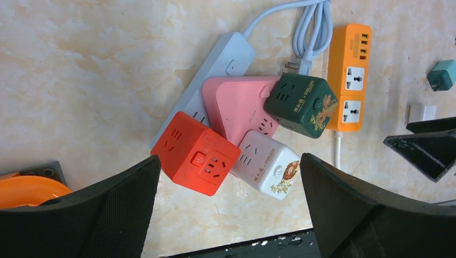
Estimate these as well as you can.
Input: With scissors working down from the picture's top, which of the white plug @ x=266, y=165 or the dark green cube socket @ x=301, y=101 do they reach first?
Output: The dark green cube socket.
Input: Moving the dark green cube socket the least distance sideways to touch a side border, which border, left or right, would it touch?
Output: Right.
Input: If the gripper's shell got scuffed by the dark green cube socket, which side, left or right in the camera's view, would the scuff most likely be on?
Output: Right.
